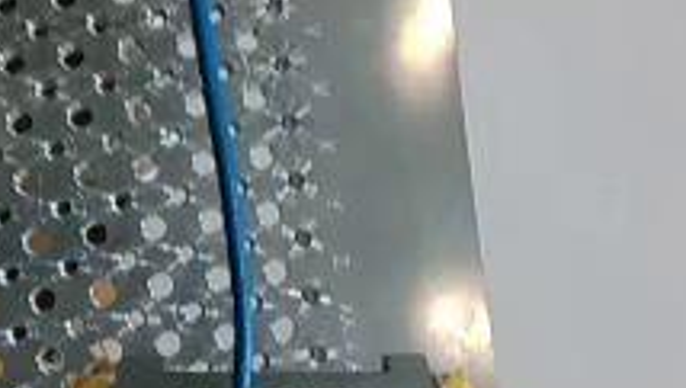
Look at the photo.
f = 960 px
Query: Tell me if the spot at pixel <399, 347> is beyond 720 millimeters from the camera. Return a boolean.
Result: false
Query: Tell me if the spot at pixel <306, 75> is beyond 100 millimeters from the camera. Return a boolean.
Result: true
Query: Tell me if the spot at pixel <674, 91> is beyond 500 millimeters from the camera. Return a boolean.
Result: false
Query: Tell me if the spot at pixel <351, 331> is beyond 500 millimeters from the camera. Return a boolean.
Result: false
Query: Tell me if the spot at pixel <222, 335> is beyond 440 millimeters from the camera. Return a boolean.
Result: false
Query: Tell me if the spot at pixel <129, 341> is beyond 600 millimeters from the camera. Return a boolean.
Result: false
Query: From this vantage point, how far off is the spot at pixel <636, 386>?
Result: roughly 368 millimeters
